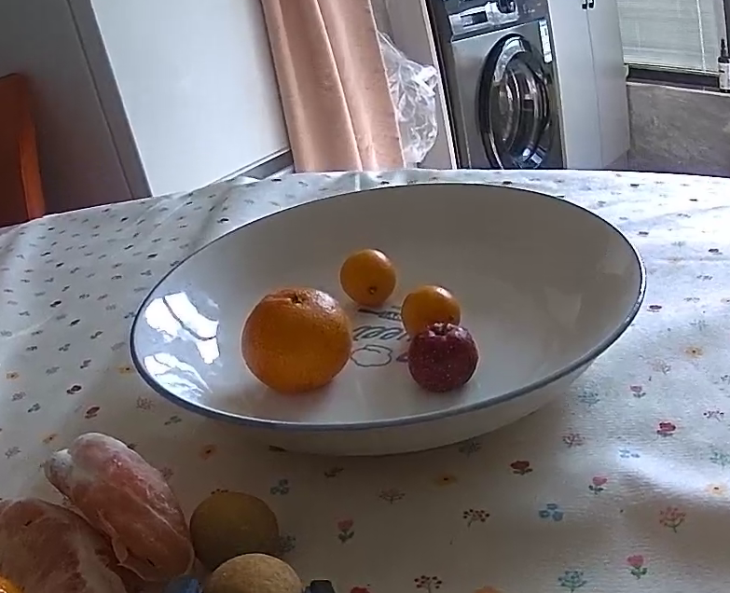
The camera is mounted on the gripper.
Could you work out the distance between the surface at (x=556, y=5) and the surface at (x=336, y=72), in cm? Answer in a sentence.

The estimated distance from the surface at (x=336, y=72) to the surface at (x=556, y=5) is 113.2 cm.

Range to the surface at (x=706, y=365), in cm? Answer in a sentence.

From the lens, the surface at (x=706, y=365) is about 25.3 cm away.

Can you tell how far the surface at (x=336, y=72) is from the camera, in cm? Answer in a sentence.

In this image, the depth of the surface at (x=336, y=72) is roughly 125.4 cm.

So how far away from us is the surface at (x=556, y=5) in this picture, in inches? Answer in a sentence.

In this image, the depth of the surface at (x=556, y=5) is roughly 79.3 in.

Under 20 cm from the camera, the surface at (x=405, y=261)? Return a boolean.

False

